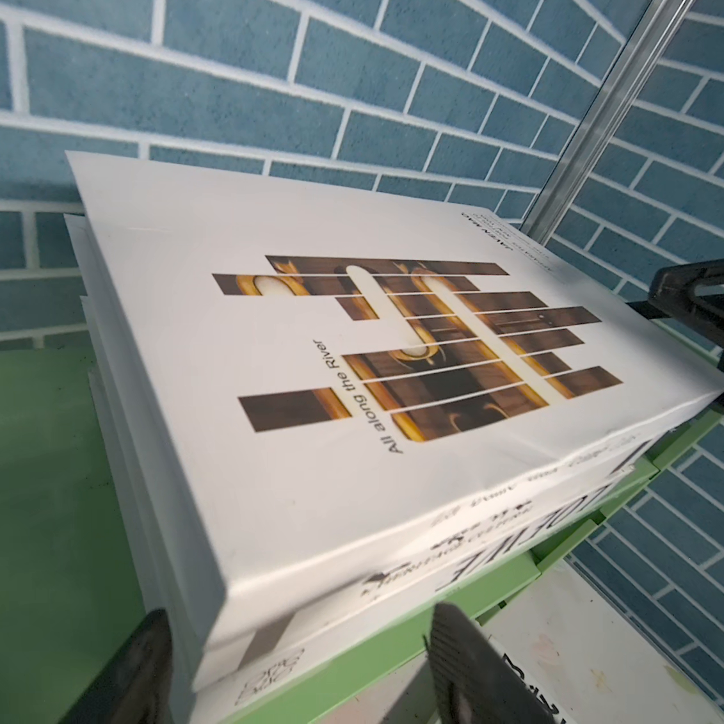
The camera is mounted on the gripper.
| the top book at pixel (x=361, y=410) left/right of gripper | right |
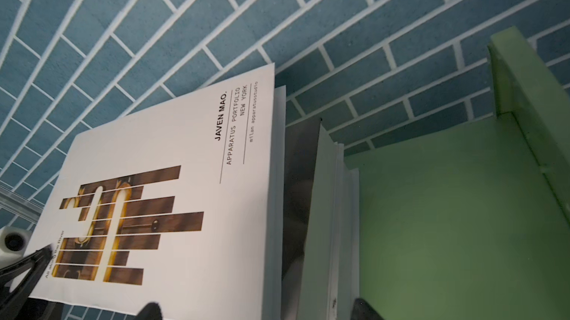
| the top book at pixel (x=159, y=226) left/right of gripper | left |
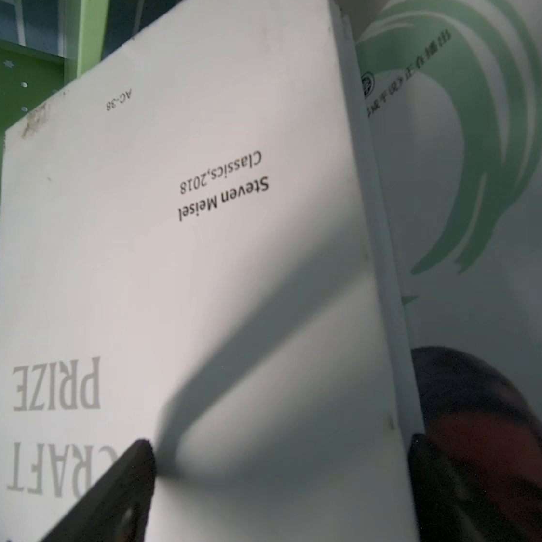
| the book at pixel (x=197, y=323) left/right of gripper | left |
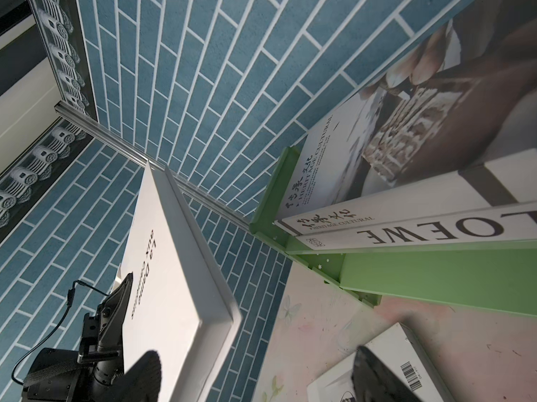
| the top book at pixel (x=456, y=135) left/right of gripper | right |
